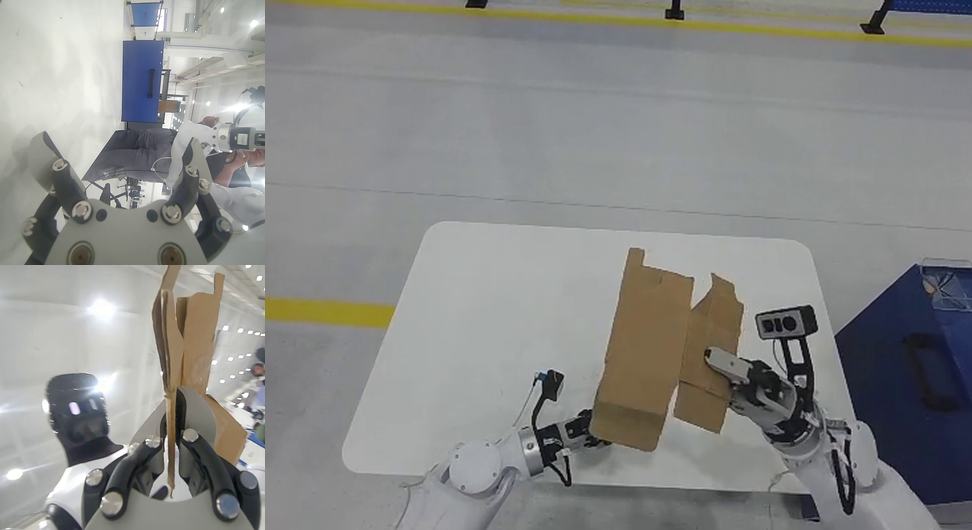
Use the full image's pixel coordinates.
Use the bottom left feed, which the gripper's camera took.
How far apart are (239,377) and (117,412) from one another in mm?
5951

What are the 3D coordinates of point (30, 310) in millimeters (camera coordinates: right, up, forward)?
(-1563, 1346, 2705)

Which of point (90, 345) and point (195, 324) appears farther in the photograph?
point (90, 345)

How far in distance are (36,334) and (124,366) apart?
1860 millimetres

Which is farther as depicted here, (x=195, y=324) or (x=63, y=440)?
(x=63, y=440)

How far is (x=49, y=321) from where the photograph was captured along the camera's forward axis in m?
2.900

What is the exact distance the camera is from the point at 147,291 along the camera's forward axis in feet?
11.872

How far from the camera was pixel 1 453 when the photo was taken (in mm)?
3167

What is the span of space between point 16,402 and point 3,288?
1721 millimetres

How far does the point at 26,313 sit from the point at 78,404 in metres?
2.959

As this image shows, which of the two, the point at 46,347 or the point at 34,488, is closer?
the point at 46,347

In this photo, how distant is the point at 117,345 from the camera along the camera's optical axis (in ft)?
12.228

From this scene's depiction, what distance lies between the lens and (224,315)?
523.1cm

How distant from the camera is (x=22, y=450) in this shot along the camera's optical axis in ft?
11.051

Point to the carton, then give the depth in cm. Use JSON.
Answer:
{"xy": [196, 329], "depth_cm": 11.8}

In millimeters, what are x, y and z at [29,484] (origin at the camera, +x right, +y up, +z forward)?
(-2145, -1826, 3657)

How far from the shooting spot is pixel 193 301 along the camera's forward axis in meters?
0.110

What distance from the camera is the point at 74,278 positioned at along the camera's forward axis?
2834 mm
